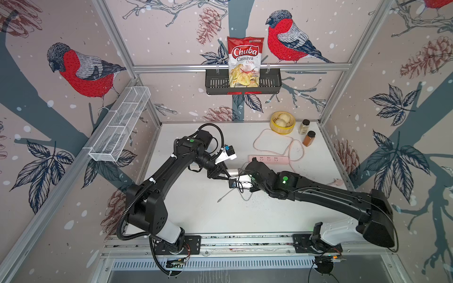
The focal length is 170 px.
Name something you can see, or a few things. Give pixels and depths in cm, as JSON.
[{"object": "aluminium frame crossbar", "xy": [303, 68], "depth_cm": 94.4}, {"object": "red Chuba chips bag", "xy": [244, 53], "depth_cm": 86.3}, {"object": "yellow bamboo steamer basket", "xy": [282, 122], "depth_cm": 112.8}, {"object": "white wire mesh shelf", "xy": [109, 143], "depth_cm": 72.1}, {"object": "orange spice jar", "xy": [308, 140], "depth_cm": 106.0}, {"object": "white bun in steamer", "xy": [283, 118], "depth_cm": 117.3}]
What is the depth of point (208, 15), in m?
0.790
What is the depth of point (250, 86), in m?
0.890
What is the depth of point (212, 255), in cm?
72.4
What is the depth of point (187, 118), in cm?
125.5
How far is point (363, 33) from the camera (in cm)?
83.3
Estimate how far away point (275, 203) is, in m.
0.869
